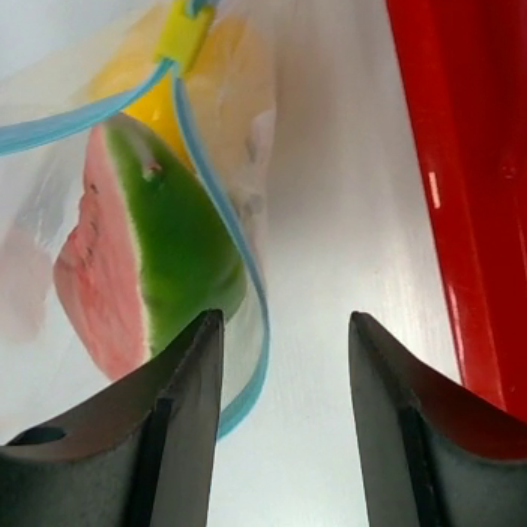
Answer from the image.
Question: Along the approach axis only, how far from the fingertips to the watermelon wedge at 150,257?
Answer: ~2.2 cm

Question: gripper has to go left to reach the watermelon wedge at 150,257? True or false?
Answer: true

